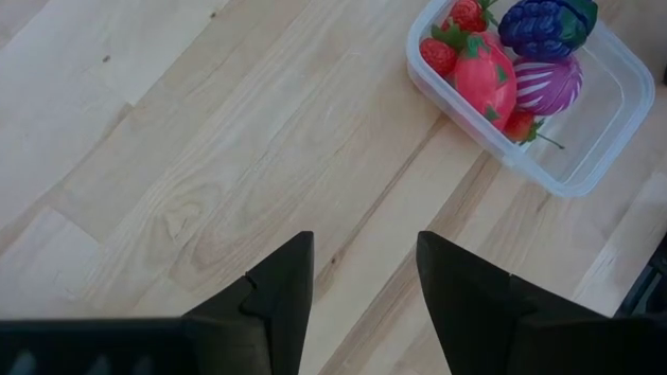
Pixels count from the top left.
[INFO] the spot at (x=232, y=88) range from camera: 265mm
[INFO] proximity winner the red strawberry at pixel (x=438, y=57) vs the spot at (x=593, y=249): The red strawberry at pixel (x=438, y=57)
[INFO] farther from lens, the spot at (x=463, y=67) or the spot at (x=256, y=282): The spot at (x=463, y=67)
[INFO] the spot at (x=385, y=328) observed depth: 269mm
[INFO] camera-to-spot at (x=403, y=94) distance: 282mm
[INFO] depth reading for the spot at (x=290, y=31): 272mm
[INFO] Distance (the red strawberry at pixel (x=438, y=57), the spot at (x=256, y=282)): 236mm
